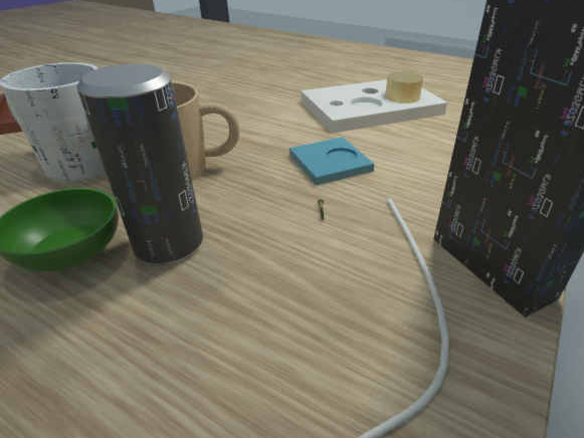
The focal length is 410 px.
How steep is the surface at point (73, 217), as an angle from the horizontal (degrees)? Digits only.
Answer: 46
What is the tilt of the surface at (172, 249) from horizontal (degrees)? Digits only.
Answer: 90
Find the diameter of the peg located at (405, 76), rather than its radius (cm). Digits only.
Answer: 4.6
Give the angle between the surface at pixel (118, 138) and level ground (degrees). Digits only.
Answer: 90
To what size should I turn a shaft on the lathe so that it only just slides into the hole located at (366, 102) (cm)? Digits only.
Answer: 4.2
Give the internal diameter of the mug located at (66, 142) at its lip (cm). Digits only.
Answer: 7.2
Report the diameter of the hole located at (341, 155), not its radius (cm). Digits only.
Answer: 3.3
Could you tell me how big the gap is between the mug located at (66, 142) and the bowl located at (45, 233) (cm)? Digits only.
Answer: 7.4
